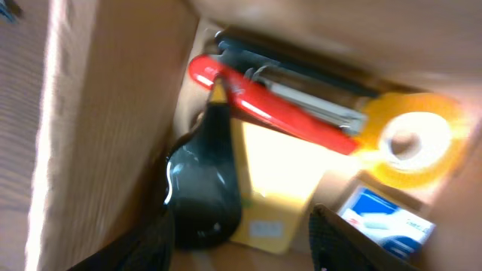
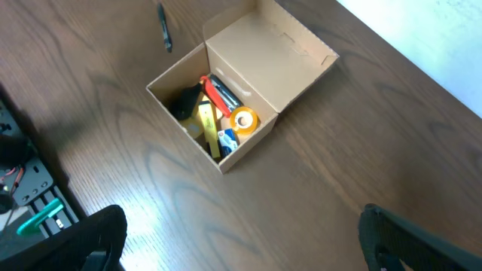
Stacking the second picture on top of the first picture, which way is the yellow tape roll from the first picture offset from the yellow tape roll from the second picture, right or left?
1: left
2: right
2
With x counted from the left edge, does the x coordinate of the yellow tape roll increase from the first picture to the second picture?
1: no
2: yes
1
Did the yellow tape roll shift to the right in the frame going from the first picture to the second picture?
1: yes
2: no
2
